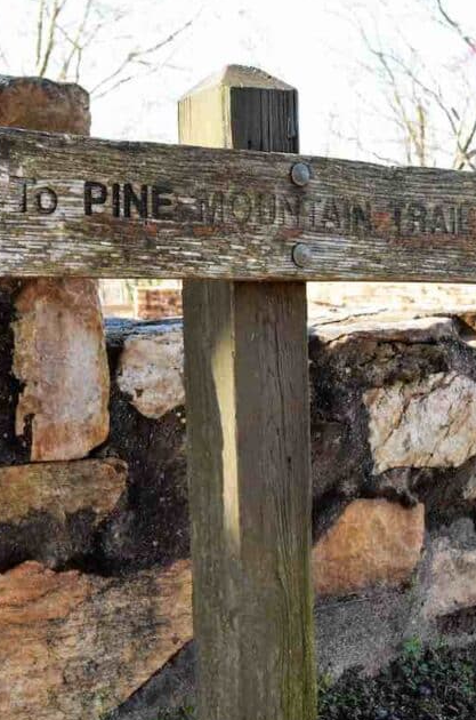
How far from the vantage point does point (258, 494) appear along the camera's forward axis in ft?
5.16

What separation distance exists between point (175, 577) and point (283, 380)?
1.88ft

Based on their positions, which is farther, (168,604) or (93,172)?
(168,604)

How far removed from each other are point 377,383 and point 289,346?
62 centimetres

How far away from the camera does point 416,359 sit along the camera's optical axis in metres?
2.23

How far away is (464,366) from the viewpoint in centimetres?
233

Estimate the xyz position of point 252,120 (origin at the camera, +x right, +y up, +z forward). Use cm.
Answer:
(2, 37, 156)

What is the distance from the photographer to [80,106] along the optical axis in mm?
1802

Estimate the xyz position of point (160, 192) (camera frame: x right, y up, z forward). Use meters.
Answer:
(-0.11, 0.23, 1.39)

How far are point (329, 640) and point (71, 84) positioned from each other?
4.17ft

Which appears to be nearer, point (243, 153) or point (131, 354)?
point (243, 153)

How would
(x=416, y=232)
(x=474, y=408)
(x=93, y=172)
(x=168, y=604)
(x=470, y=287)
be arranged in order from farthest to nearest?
(x=470, y=287) → (x=474, y=408) → (x=168, y=604) → (x=416, y=232) → (x=93, y=172)

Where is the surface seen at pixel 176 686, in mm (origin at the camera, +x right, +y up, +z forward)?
(-125, -660, 1989)

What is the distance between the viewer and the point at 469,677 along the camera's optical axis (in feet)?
7.58

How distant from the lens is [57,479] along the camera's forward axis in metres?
1.82

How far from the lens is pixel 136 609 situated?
1924 millimetres

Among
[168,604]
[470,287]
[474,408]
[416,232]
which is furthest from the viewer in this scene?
[470,287]

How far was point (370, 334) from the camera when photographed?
2.16m

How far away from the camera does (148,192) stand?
1380 millimetres

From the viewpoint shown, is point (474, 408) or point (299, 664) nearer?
point (299, 664)

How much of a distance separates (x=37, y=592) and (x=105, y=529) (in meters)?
0.17

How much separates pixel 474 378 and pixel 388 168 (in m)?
0.89

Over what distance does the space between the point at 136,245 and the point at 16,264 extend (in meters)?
0.17
